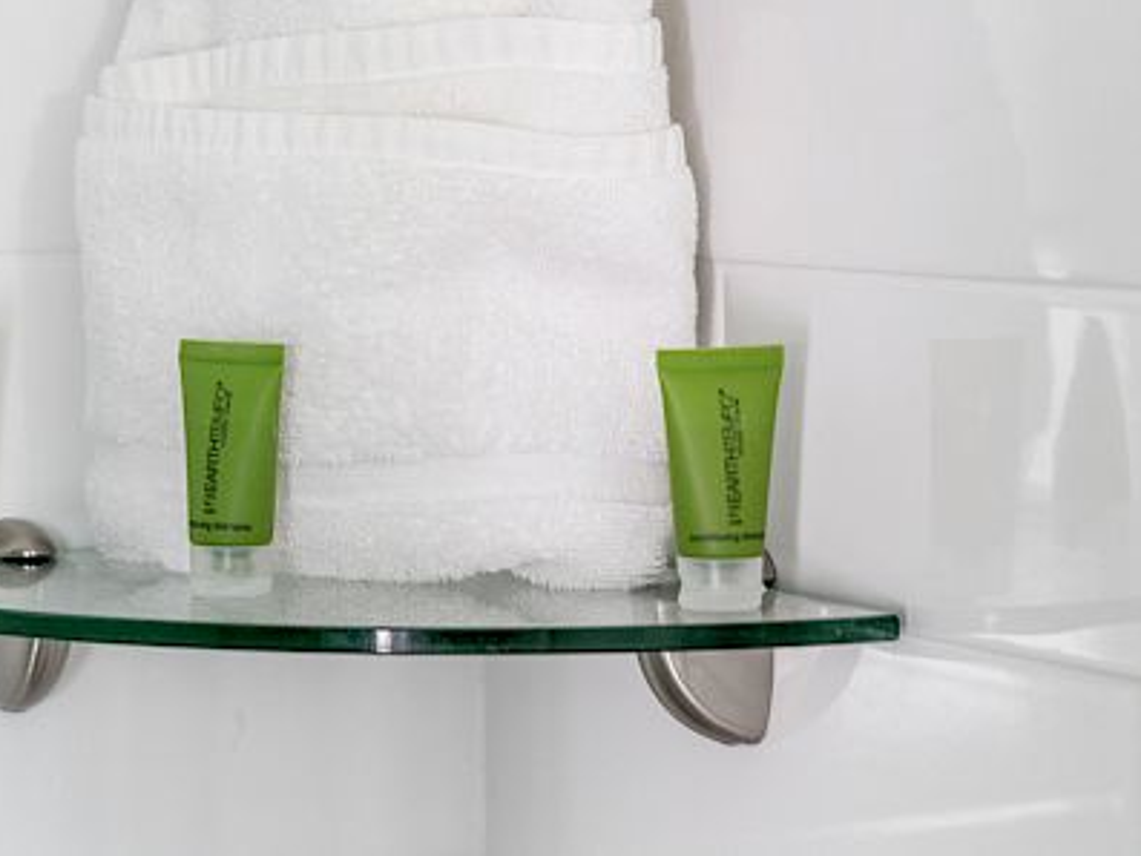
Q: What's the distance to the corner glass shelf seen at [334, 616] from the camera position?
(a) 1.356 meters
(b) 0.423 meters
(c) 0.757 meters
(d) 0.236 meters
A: a
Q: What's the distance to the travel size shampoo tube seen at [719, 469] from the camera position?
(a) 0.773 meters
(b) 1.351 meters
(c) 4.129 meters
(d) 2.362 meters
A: b
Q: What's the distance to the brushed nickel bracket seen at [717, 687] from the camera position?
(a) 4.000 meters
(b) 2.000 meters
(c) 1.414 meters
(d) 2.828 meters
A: c
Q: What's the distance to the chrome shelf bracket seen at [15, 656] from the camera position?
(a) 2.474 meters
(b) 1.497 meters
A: b
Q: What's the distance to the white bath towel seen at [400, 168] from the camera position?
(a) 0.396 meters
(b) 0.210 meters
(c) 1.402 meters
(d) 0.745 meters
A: c
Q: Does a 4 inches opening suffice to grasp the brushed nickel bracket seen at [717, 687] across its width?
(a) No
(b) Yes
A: b
